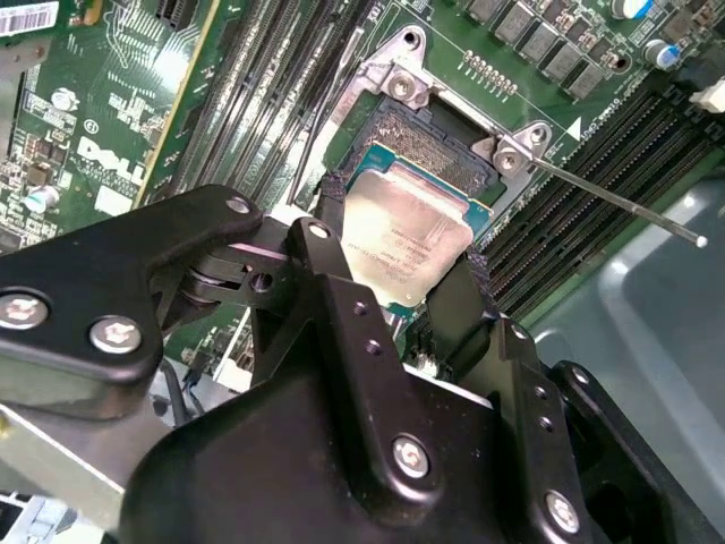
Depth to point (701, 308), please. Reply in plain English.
It's roughly 14.8cm from the lens.

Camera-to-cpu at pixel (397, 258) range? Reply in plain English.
About 14.9cm from the camera.

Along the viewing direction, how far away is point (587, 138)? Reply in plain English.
Depth: 16.0cm.

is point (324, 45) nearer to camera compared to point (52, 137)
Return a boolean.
true

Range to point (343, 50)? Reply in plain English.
It's roughly 14.6cm from the lens.

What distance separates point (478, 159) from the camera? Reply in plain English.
16.3cm or so.

